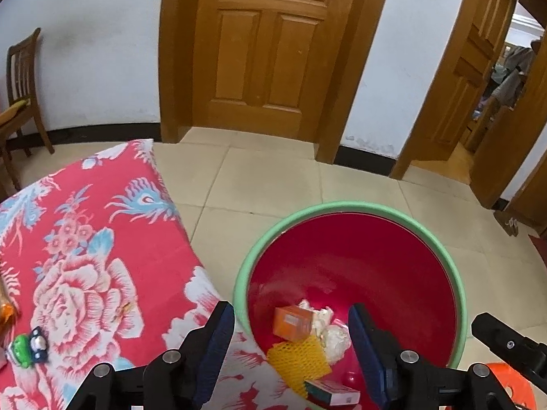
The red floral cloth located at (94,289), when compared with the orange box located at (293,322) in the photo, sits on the left.
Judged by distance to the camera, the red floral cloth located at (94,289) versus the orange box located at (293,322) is closer.
